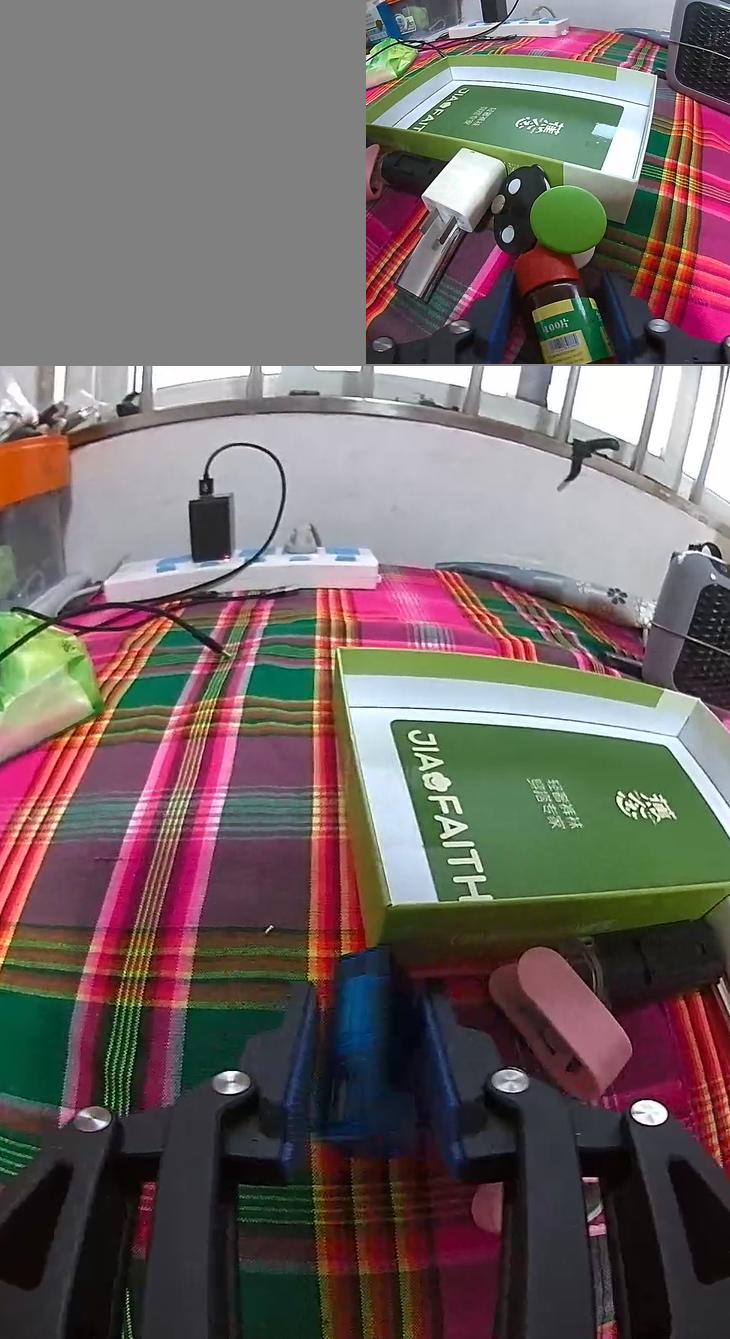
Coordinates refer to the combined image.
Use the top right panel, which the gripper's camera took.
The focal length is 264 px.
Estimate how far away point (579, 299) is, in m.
0.093
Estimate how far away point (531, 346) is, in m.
0.108
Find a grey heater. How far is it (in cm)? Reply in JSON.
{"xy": [723, 55], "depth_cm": 18.7}
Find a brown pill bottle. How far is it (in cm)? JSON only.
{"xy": [571, 329], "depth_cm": 8.4}
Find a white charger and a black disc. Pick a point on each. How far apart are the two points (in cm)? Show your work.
White charger: at (463, 188), depth ≈ 13.0 cm
Black disc: at (515, 218), depth ≈ 13.3 cm
Gap across the image ≈ 3.1 cm
Depth gap = 13.3 − 13.0 = 0.3 cm
Straight-line distance = √(gap across the image² + depth gap²) = √(3.1² + 0.3²) = 3.1 cm
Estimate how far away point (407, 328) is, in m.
0.110
